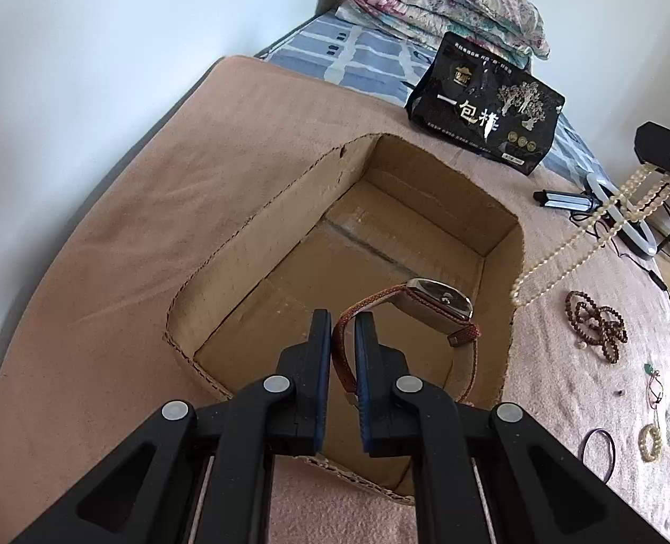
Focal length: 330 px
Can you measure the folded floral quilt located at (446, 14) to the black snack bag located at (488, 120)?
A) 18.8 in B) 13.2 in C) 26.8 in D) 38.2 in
C

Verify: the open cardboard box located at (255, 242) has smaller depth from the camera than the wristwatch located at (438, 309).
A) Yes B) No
B

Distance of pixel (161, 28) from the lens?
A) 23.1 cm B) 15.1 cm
A

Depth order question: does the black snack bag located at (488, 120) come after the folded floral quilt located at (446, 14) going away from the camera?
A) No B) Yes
A

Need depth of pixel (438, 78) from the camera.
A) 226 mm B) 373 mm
B

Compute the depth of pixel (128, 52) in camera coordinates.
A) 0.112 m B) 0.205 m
B

